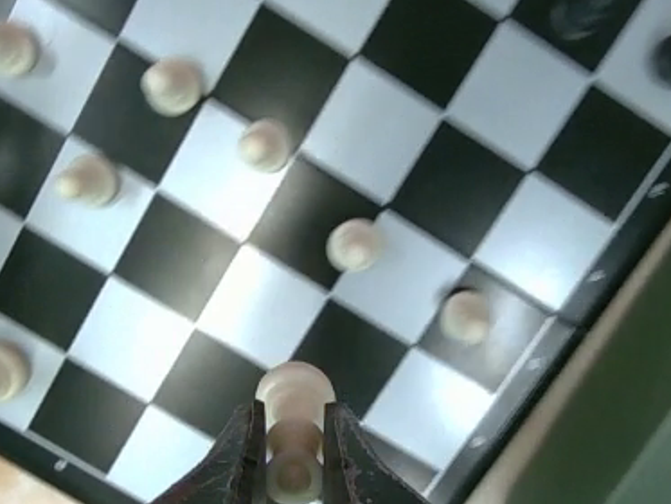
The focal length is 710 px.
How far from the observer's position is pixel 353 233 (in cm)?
21.6

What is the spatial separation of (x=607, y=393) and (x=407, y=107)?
0.108 metres

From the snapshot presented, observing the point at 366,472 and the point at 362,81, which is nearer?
the point at 366,472

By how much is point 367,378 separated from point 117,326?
0.273 feet

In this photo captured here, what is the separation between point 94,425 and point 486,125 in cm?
16.0

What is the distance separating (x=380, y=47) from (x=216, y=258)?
81 mm

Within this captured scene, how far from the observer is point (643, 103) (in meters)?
0.216

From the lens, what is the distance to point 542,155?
0.716ft

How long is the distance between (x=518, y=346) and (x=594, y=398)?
0.030 m

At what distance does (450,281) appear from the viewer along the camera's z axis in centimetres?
22.4

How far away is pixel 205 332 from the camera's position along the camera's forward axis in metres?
0.227

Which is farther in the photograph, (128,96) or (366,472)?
(128,96)

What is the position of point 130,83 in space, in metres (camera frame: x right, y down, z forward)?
(-0.062, -0.051, 0.217)

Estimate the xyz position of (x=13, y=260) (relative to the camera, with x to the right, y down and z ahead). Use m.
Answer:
(-0.104, 0.003, 0.224)

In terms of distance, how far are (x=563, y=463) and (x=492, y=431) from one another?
25 millimetres

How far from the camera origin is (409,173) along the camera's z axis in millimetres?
219

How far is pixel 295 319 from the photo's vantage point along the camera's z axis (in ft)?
0.741

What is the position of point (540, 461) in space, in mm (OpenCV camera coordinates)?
(70, 71, 236)

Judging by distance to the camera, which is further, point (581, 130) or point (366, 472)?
point (581, 130)

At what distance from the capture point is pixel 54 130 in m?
0.219

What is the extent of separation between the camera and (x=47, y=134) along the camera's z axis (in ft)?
0.719
